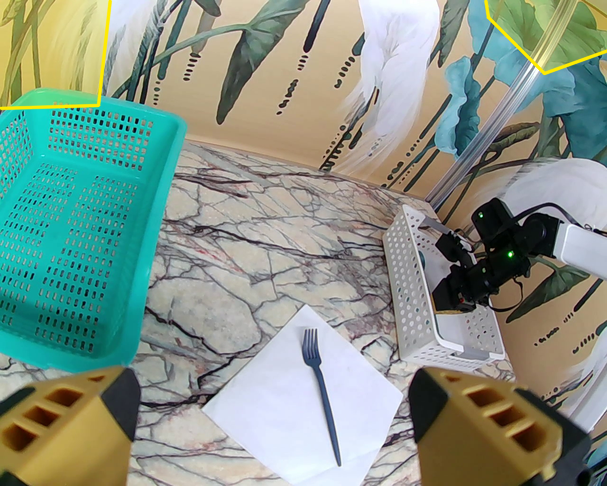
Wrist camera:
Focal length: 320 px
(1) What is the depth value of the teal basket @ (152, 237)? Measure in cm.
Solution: approximately 25 centimeters
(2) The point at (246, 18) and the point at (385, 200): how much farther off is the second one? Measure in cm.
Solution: approximately 30 centimeters
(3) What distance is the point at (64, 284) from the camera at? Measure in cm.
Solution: approximately 28 centimeters
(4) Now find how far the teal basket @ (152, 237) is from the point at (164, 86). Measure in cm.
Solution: approximately 35 centimeters
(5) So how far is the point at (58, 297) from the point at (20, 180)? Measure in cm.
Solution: approximately 19 centimeters
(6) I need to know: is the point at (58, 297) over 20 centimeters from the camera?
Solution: yes
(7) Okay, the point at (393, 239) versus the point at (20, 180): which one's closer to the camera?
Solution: the point at (20, 180)
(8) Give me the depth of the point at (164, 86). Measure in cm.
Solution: approximately 48 centimeters
